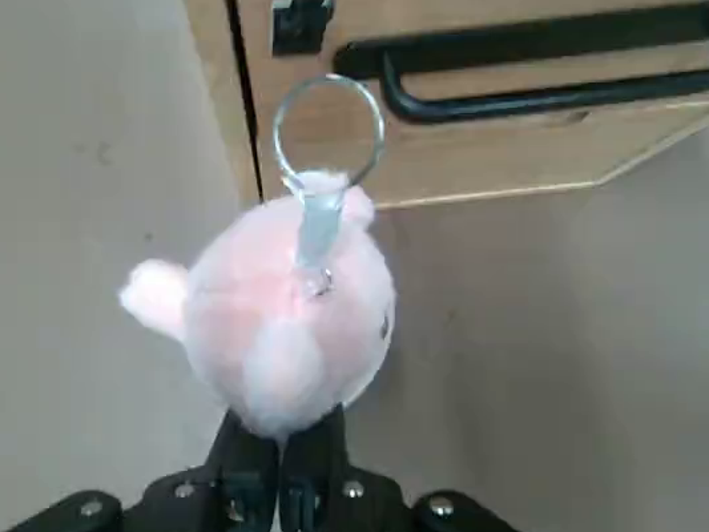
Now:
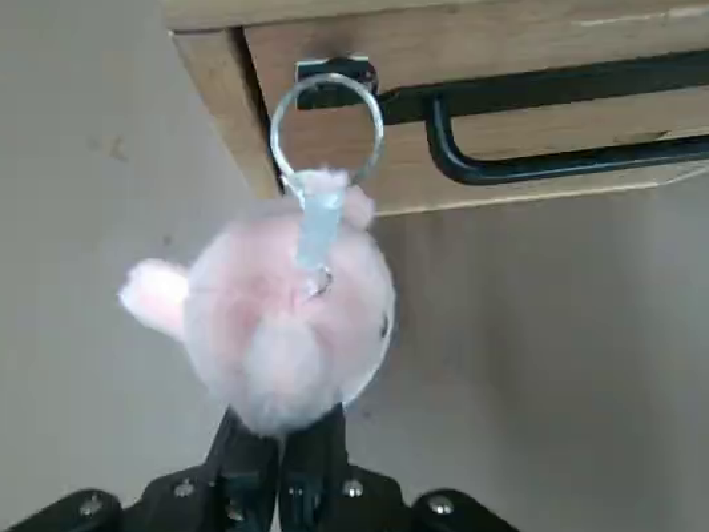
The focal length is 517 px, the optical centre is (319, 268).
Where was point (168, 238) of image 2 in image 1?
[150, 235]
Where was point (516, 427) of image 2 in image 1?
[481, 405]
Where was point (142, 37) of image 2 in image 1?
[126, 57]
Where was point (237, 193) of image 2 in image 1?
[214, 194]
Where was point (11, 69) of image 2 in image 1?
[1, 84]
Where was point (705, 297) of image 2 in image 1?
[642, 280]
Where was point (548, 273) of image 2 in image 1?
[501, 261]
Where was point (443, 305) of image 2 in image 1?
[407, 292]
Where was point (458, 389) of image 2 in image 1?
[424, 370]
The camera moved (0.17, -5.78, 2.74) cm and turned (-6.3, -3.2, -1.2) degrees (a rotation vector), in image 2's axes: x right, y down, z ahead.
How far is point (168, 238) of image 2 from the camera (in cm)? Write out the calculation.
Match in image 1: (150, 235)
Lens distortion: small
Without the rotation = (150, 235) rotated by (6.3, 3.2, 1.2) degrees = (181, 175)
Shift in y = 175 - 238 = -63 px
Pixels from centre = 175 - 268 = -93 px
Depth = (focal length · move down - pixels from centre · move ahead) / shift = (517 · (-5.78) - (-93) · 2.74) / (-63) = (-2988.26 - (-254.82)) / (-63) = -2733.44 / (-63) = 43.4 cm
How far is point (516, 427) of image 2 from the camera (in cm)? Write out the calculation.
Match in image 1: (481, 405)
Lens distortion: small
Without the rotation = (481, 405) rotated by (6.3, 3.2, 1.2) degrees = (507, 351)
Shift in y = 351 - 427 = -76 px
Pixels from centre = 351 - 268 = 83 px
Depth = (focal length · move down - pixels from centre · move ahead) / shift = (517 · (-5.78) - 83 · 2.74) / (-76) = (-2988.26 - 227.42) / (-76) = -3215.68 / (-76) = 42.3 cm
